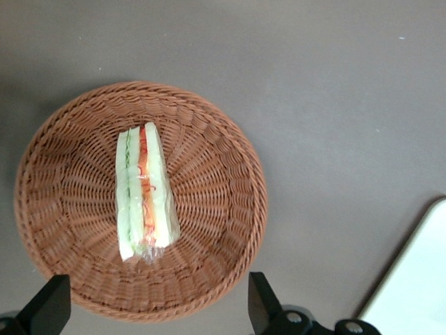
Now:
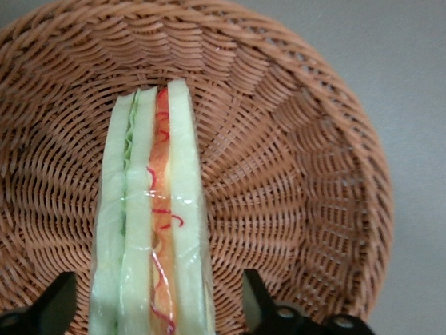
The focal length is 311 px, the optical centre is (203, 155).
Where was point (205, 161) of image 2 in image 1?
[169, 163]
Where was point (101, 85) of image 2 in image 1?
[109, 127]
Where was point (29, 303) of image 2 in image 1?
[75, 256]
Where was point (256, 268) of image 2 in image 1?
[205, 222]
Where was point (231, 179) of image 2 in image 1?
[184, 172]
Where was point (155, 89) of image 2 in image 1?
[138, 127]
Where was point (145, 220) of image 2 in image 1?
[138, 189]
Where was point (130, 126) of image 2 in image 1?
[127, 148]
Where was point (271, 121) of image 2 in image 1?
[203, 139]
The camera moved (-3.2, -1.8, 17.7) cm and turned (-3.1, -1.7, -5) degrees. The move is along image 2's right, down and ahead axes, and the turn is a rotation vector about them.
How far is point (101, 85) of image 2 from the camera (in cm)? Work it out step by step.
Match in image 1: (109, 127)
Lens distortion: small
Without the rotation = (109, 127) rotated by (3.1, 1.7, 5) degrees = (122, 103)
Shift in x = 122 - 101 = 21 px
Pixels from centre = 122 - 203 = -81 px
Depth = (focal length * move right - pixels from centre * move ahead) / shift = (311 * (-3.2) - (-81) * 17.7) / 21 = (-995.2 - (-1433.7)) / 21 = 438.5 / 21 = 20.9 cm
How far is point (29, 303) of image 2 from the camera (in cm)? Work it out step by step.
Match in image 1: (75, 256)
Lens distortion: small
Without the rotation = (75, 256) rotated by (3.1, 1.7, 5) degrees = (80, 226)
Shift in y = 226 - 303 = -77 px
Pixels from centre = 226 - 155 = 71 px
Depth = (focal length * move down - pixels from centre * move ahead) / shift = (311 * (-1.8) - 71 * 17.7) / (-77) = (-559.8 - 1256.7) / (-77) = -1816.5 / (-77) = 23.6 cm
